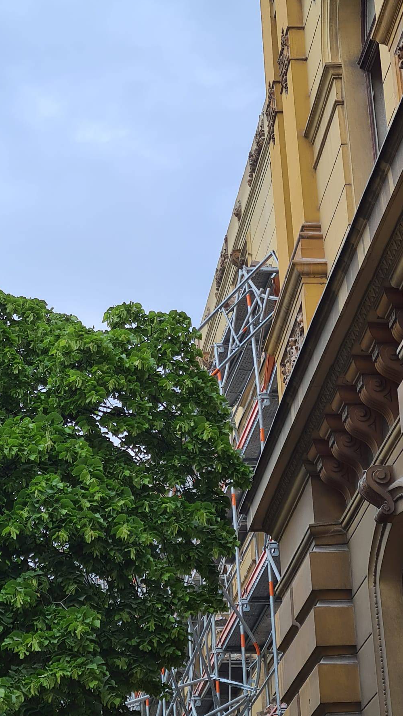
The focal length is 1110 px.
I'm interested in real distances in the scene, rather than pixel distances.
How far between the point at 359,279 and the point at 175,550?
5.46m

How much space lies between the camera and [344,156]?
12.1 meters

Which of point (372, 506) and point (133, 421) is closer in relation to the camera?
point (372, 506)

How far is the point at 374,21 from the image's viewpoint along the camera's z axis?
12095 millimetres

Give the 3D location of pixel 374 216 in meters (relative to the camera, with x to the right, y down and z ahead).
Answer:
(1.26, -1.03, 8.06)

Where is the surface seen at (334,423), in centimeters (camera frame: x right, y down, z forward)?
(121, 60, 1013)

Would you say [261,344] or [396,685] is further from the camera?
[261,344]

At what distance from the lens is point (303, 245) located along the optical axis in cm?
1296

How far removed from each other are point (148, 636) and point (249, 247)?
13082 mm

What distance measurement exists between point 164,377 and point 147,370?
31 cm

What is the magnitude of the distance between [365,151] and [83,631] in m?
5.89

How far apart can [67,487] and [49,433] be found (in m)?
0.78

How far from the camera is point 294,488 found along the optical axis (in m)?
11.4

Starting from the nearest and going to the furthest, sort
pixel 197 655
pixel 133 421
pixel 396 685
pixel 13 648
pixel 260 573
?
pixel 396 685
pixel 13 648
pixel 133 421
pixel 260 573
pixel 197 655

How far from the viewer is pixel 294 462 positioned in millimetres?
11174

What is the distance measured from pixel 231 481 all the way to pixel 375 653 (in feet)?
17.2

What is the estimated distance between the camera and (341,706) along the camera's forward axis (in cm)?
988

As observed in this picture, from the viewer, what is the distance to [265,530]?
1247 cm

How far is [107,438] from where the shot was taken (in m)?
13.7

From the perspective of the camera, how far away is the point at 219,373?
22.9 m

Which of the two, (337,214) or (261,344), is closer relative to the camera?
(337,214)

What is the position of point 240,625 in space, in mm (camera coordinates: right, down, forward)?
(723, 4920, 20392)

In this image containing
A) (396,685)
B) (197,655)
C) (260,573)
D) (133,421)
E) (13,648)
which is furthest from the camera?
(197,655)
